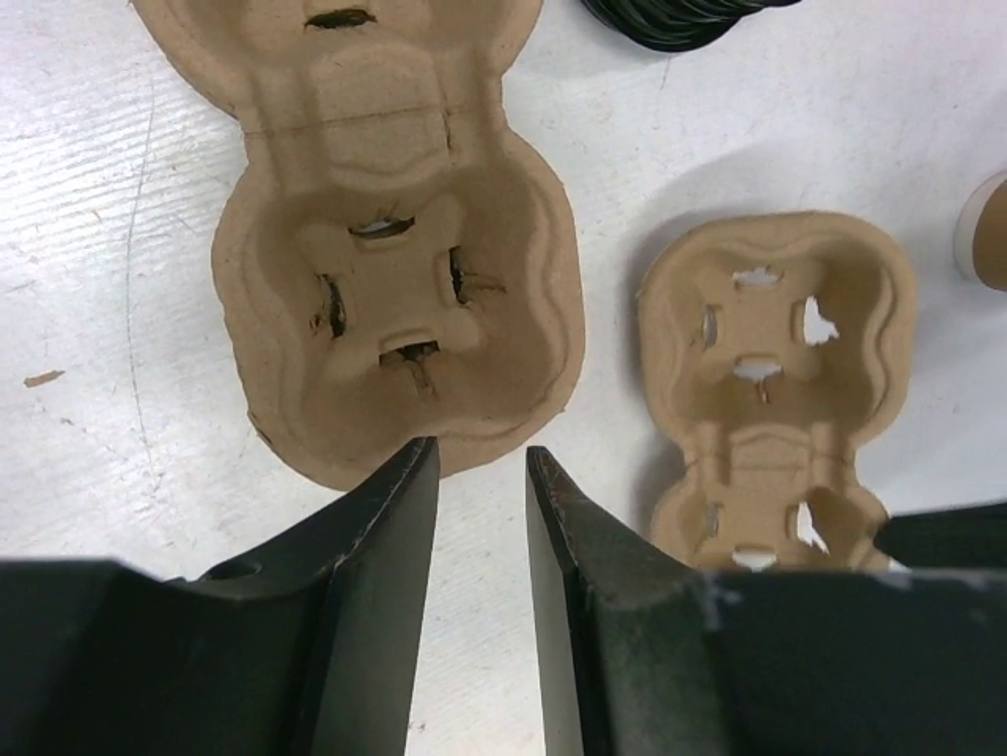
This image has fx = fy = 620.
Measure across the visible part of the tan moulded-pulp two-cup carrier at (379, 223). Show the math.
Physical span ≈ 9.9 cm
Edges: (214, 248), (565, 197)
Span in pixels = √((565 − 214)² + (248 − 197)²) = 355 px
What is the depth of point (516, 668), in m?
0.33
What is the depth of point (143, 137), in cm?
20.1
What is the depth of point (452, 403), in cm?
20.4
